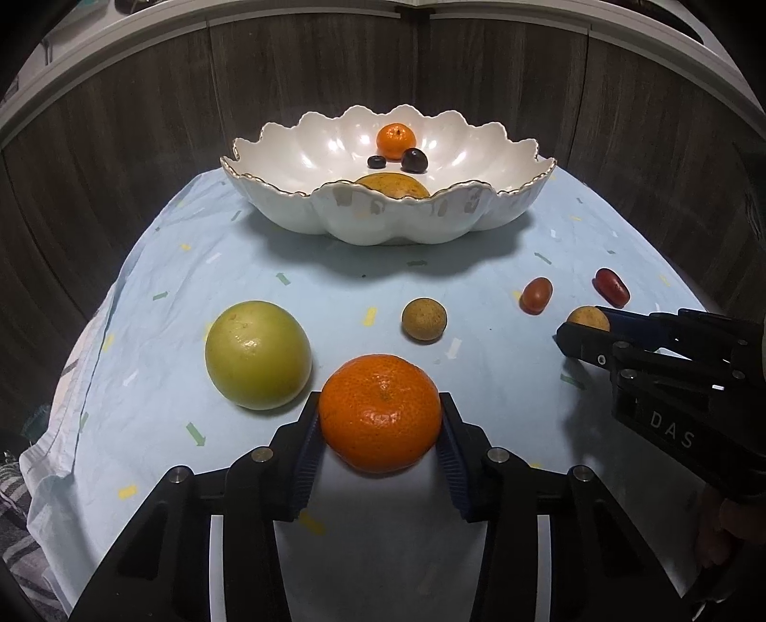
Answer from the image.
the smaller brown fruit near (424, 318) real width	23 millimetres
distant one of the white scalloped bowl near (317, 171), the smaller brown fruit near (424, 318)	The white scalloped bowl
